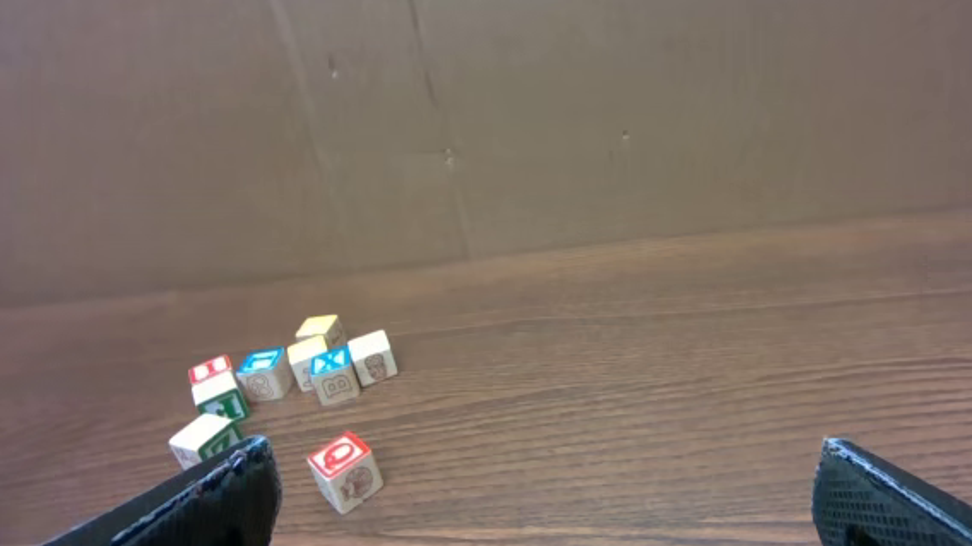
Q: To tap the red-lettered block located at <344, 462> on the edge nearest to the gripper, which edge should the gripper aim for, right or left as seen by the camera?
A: right
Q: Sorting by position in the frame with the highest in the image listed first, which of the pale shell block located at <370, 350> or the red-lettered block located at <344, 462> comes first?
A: the pale shell block
